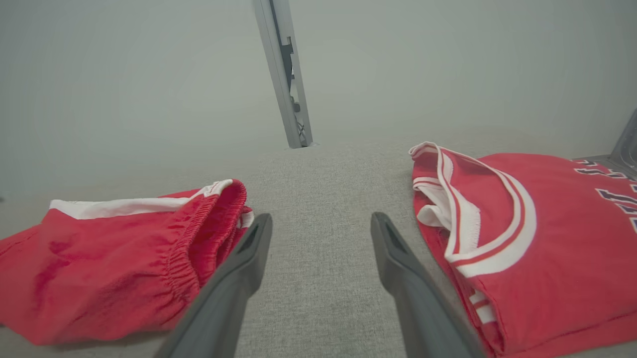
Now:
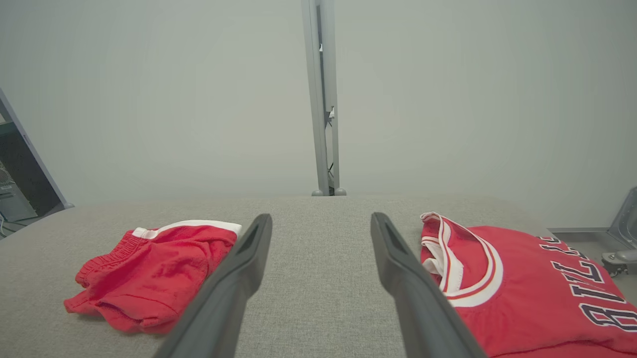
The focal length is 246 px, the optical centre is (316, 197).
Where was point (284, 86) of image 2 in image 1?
[226, 18]
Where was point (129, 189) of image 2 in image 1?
[72, 175]
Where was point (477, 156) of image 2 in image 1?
[468, 85]
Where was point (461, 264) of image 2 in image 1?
[475, 208]
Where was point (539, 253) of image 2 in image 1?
[578, 180]
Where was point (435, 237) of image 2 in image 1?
[432, 177]
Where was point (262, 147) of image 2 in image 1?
[214, 103]
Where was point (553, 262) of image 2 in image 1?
[599, 190]
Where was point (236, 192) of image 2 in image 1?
[195, 162]
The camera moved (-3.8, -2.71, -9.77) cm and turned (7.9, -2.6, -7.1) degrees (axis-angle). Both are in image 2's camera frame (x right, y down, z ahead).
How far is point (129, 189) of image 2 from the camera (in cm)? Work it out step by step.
In image 1: (72, 175)
Lens distortion: too large to triangulate
Depth: about 88.7 cm
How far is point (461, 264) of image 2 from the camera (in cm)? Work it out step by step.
In image 1: (475, 208)
Lens distortion: small
Without the rotation = (475, 208) rotated by (-7.9, 2.6, 7.1) degrees = (490, 265)
Parallax in x = 490 - 461 = 29 px
Pixels from centre = 490 - 316 = 174 px
Depth = (focal length * move right - pixels from centre * move ahead) / parallax = (246 * (-3.8) - 174 * (-9.77)) / 29 = (-934.8 - (-1699.98)) / 29 = 765.18 / 29 = 26.4 cm
